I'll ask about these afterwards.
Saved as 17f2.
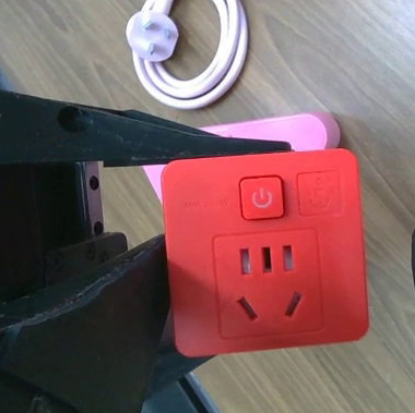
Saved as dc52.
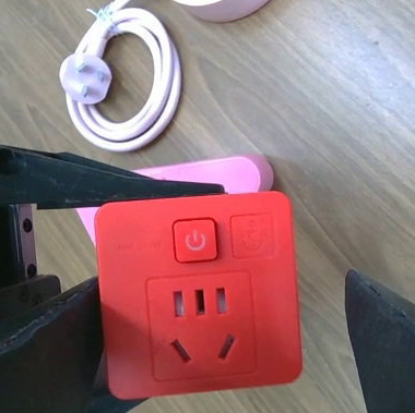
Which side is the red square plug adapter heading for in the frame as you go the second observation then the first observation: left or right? right
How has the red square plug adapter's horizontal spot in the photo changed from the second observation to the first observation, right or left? right
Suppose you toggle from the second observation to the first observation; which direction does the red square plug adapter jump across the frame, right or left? right
